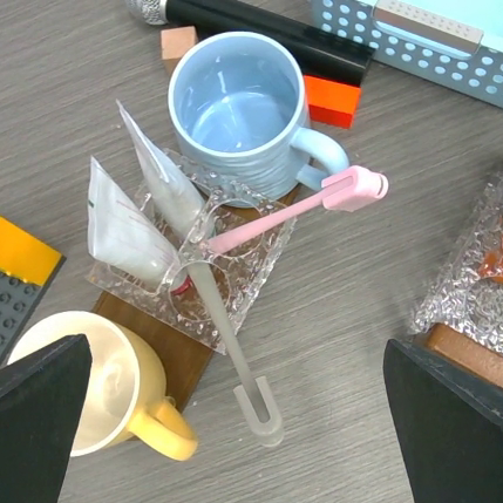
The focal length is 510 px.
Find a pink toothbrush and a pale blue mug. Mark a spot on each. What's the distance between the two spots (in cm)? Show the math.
Pink toothbrush: pixel (355, 187), depth ≈ 24.1 cm
Pale blue mug: pixel (238, 110), depth ≈ 41.2 cm
Difference across the image ≈ 11.1 cm
Depth difference = 41.2 − 24.1 = 17.1 cm
Straight-line distance = √(difference across the image² + depth difference²) = √(11.1² + 17.1²) = 20.4 cm
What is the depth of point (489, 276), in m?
0.34
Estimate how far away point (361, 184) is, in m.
0.24
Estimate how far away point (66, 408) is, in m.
0.13
